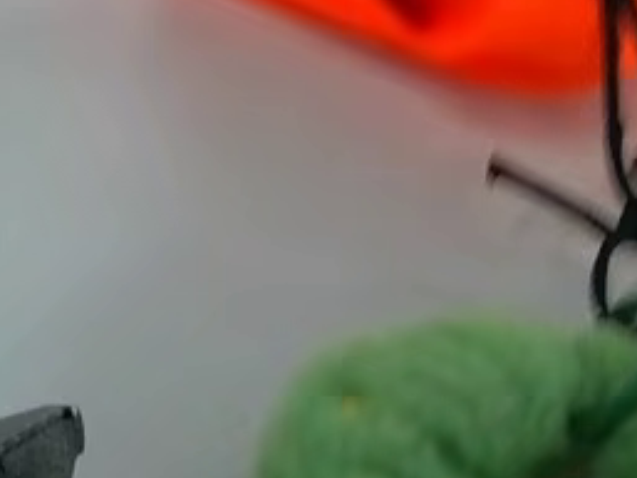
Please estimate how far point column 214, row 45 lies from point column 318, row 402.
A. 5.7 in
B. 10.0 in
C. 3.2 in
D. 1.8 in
C
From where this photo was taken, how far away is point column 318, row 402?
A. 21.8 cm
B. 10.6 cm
B
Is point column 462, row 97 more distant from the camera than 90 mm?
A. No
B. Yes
B
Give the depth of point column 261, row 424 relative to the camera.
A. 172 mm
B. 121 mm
B
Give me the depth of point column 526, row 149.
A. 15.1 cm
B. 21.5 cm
A
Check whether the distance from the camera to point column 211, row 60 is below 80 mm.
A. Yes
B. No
B
